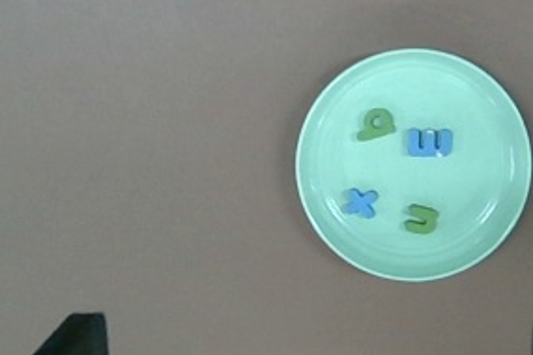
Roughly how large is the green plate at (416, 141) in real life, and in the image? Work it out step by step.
Physical span: about 19.8 cm
Edge pixels: (296, 164), (530, 164)
Span in pixels = 530 - 296 = 234 px
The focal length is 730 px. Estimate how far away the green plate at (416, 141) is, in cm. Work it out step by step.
Depth = focal length * physical span / span in pixels = 730 * 19.8 / 234 = 61.8 cm
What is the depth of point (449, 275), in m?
0.62
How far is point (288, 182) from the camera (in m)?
0.64
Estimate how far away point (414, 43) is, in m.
0.63
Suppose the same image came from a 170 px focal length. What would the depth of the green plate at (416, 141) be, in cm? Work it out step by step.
Depth = focal length * physical span / span in pixels = 170 * 19.8 / 234 = 14.4 cm
